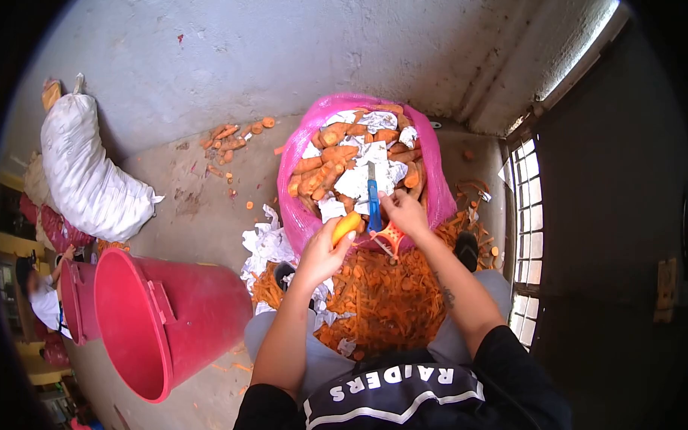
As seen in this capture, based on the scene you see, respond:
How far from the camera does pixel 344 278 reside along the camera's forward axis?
747mm

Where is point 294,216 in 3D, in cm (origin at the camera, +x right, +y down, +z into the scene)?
(-11.0, 0.2, 50.9)

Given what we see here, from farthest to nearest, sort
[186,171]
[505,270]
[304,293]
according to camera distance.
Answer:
[186,171] → [505,270] → [304,293]

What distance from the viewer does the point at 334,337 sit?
759 millimetres

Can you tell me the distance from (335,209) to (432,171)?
10.06 inches

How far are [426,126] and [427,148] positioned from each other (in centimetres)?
9.1

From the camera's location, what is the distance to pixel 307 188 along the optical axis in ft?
1.873

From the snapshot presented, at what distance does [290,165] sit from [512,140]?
932 millimetres

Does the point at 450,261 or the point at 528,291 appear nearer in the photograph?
the point at 450,261

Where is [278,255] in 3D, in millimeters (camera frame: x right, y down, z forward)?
(-241, 145, 813)

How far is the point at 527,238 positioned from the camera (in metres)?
0.693

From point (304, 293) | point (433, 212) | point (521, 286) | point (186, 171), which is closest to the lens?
point (304, 293)

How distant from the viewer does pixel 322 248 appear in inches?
14.26

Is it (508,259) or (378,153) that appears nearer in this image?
(378,153)

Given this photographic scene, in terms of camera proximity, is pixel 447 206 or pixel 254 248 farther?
pixel 254 248

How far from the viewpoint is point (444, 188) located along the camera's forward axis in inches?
20.67

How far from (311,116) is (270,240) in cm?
46.5

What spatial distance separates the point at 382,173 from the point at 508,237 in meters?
0.663

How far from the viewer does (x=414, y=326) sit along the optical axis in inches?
27.62

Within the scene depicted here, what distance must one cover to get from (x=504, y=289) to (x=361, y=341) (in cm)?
56.1

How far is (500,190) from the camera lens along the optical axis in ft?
2.717

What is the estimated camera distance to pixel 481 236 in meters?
0.804

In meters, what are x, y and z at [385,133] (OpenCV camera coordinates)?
(0.111, -0.222, 0.591)
